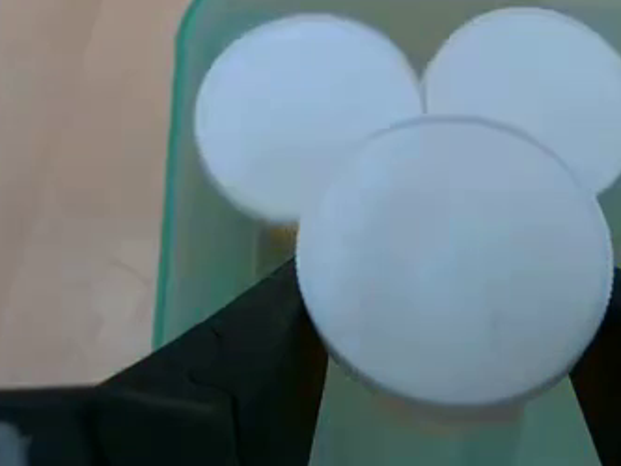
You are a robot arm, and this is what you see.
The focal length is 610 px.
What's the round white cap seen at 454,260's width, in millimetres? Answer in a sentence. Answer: The round white cap seen at 454,260 has a width of 43 mm.
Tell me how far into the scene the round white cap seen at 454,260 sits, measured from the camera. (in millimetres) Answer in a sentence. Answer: The round white cap seen at 454,260 has a depth from the camera of 87 mm.
